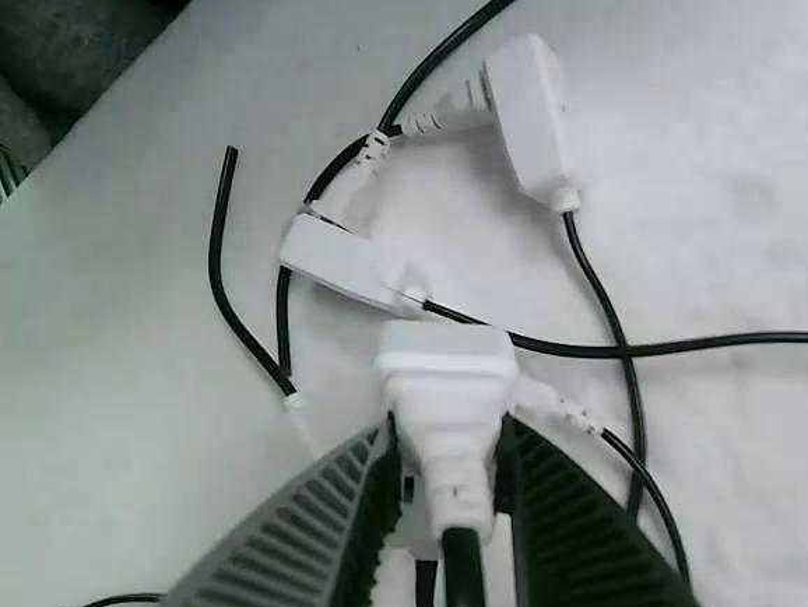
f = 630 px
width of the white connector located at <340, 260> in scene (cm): 2.2
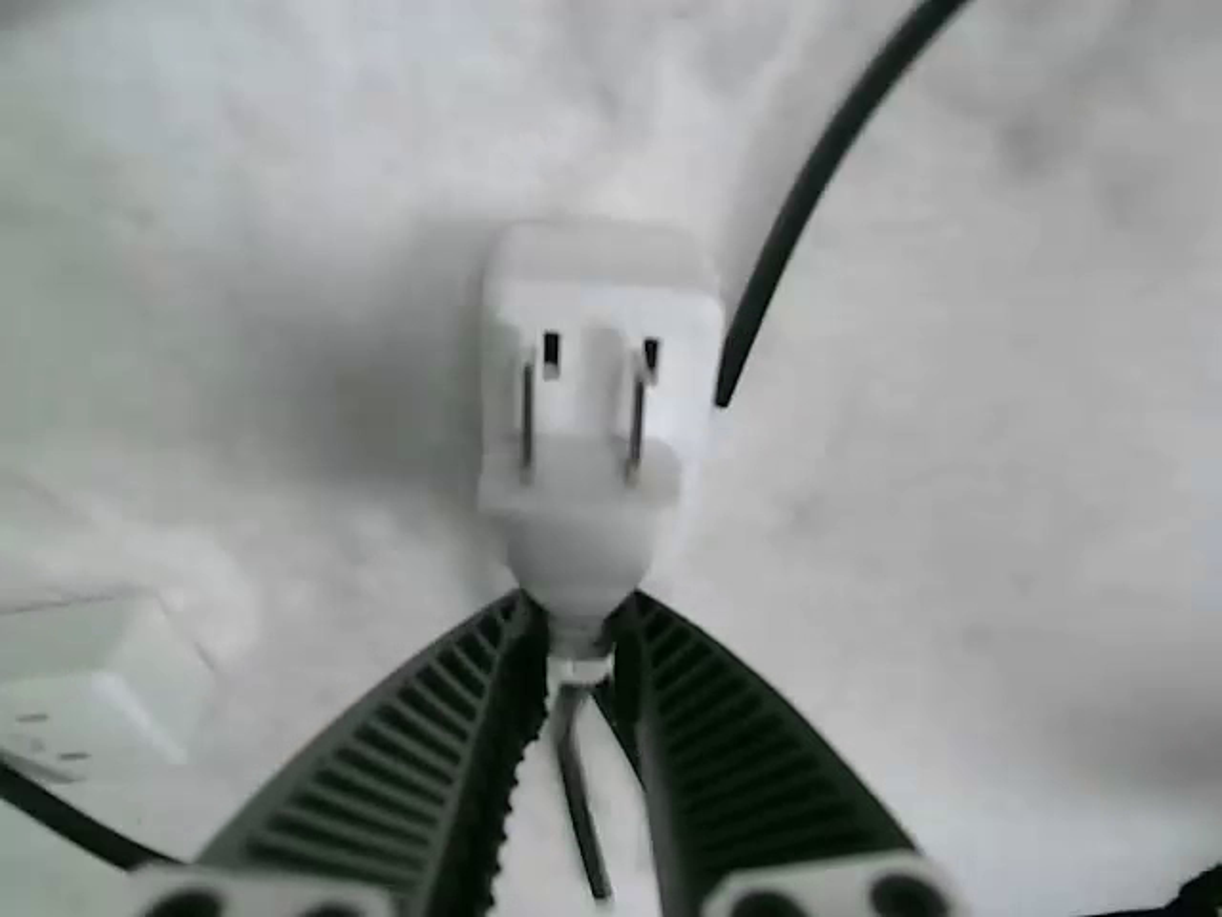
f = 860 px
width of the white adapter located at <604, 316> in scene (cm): 3.2
